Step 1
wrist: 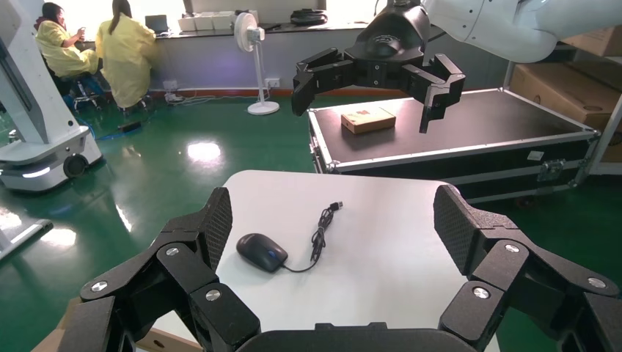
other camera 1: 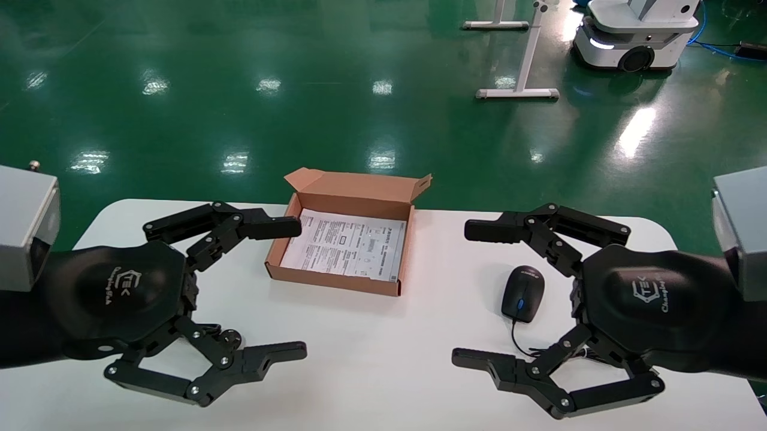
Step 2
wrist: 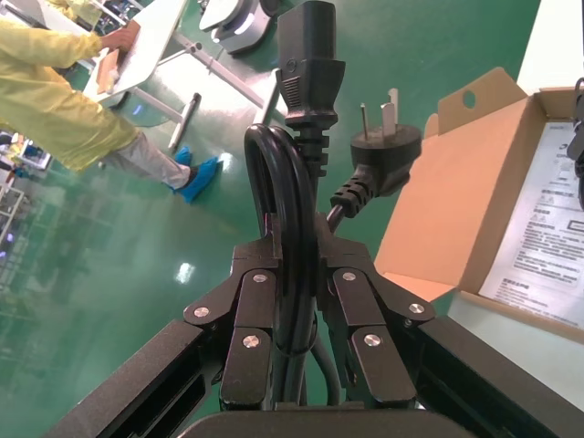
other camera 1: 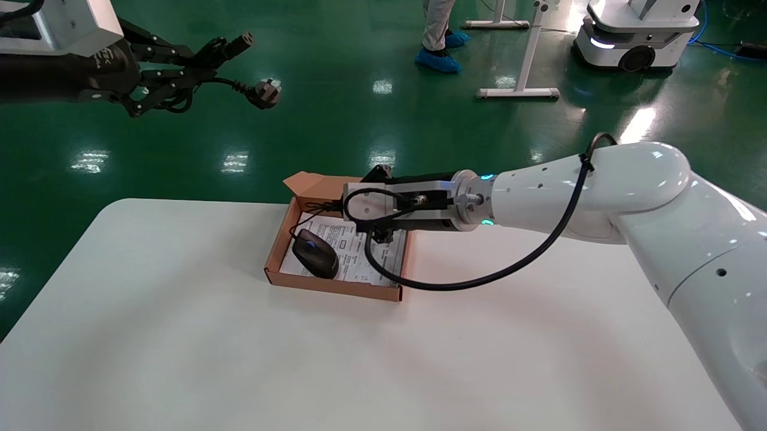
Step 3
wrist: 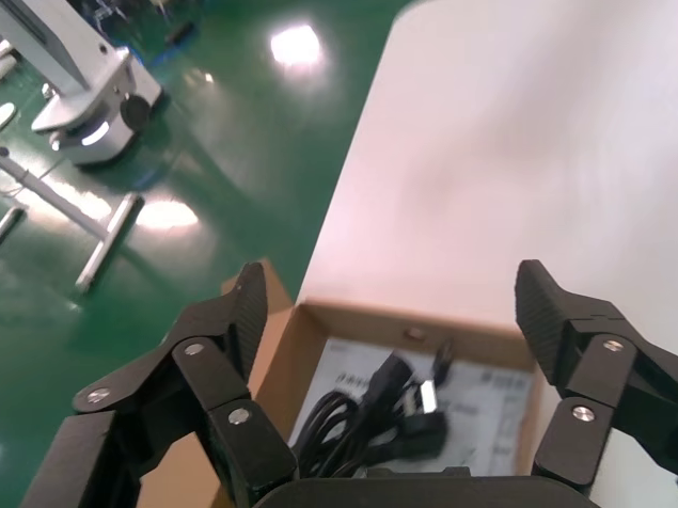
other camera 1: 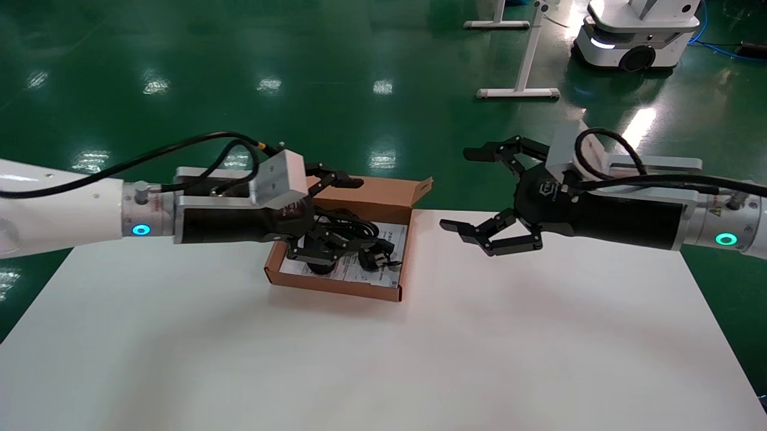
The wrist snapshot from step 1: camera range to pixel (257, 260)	0.62 meters.
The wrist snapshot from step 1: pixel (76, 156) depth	2.34 meters.
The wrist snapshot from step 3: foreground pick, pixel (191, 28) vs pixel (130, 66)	Pixel (130, 66).
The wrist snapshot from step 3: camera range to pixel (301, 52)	2.30 meters.
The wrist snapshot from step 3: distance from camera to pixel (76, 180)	2.38 meters.
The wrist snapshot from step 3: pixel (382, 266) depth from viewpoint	0.43 meters.
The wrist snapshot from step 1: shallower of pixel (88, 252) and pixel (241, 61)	Pixel (88, 252).
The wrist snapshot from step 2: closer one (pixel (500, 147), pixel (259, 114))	Pixel (500, 147).
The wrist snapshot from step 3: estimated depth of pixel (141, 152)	2.31 meters.
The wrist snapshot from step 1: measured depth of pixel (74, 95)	3.70 meters.
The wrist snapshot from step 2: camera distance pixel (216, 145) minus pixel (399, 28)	0.74 meters.
